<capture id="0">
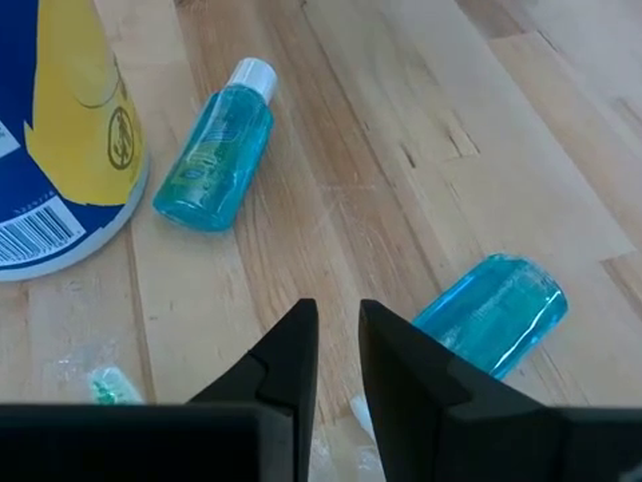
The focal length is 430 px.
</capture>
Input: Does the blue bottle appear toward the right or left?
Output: Left.
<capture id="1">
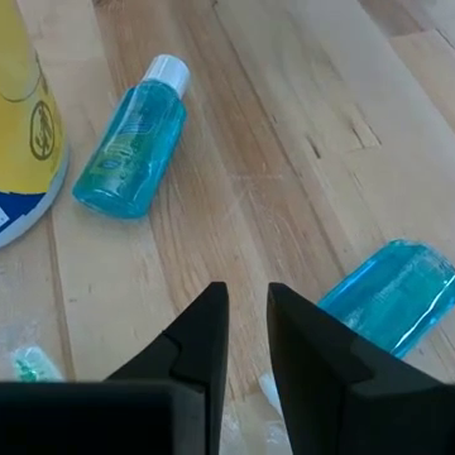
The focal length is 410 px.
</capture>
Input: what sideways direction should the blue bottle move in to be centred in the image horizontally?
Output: Right.
